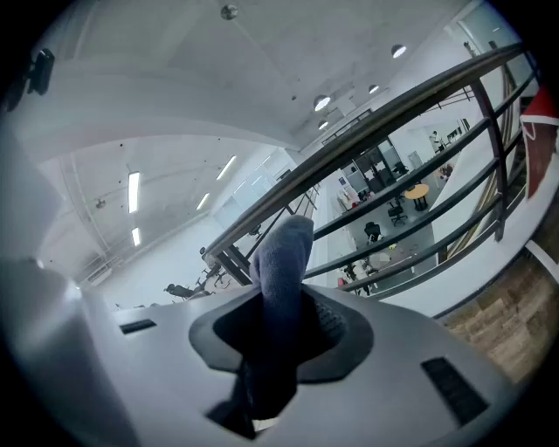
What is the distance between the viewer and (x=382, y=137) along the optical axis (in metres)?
0.332

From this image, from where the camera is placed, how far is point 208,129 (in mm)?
1438

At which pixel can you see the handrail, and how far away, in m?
[367, 131], 0.330 m

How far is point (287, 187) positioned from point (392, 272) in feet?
2.163

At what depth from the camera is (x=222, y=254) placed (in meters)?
0.851

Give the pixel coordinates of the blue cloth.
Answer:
[284,262]

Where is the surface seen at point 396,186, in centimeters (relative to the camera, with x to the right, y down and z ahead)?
(42.7, -12.2, 38.6)

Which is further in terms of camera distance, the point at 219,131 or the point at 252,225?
the point at 219,131

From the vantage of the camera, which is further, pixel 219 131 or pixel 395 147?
pixel 395 147

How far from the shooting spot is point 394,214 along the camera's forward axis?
437.6cm

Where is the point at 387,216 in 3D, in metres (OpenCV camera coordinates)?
(5.094, -0.166, 5.256)

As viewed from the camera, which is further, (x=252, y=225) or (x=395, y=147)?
(x=395, y=147)

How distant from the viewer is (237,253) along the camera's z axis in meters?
0.747

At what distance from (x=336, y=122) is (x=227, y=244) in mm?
8205

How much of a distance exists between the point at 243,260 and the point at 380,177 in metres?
9.331

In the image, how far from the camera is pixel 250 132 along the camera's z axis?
2.238 m

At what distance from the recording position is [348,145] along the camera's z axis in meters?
0.369

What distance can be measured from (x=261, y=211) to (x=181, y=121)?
1.457 m

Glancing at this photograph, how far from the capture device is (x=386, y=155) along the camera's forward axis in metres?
6.276
